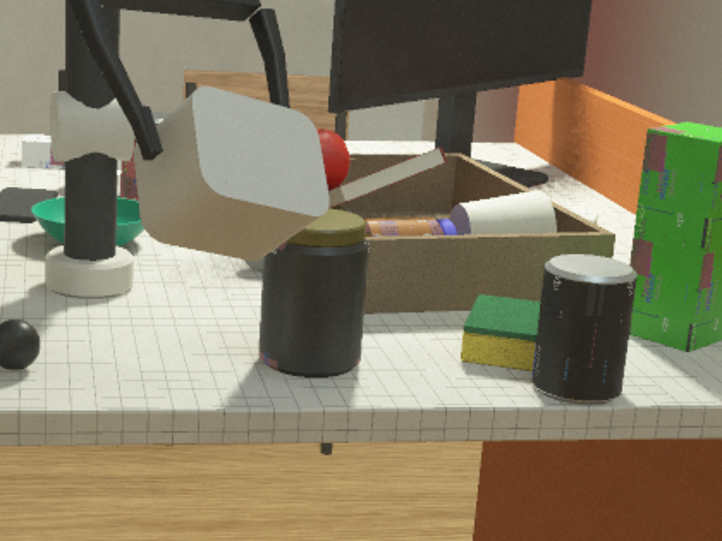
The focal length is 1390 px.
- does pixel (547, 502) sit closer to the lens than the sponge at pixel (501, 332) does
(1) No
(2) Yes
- 1
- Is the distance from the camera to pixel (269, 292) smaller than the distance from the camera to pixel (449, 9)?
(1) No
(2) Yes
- 2
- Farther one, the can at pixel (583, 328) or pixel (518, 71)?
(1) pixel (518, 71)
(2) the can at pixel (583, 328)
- 1
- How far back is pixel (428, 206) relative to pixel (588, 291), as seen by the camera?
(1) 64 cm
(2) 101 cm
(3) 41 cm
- 1
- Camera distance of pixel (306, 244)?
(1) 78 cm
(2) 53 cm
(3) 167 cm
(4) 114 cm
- 4
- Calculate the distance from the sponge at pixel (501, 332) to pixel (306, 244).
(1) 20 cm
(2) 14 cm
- 1
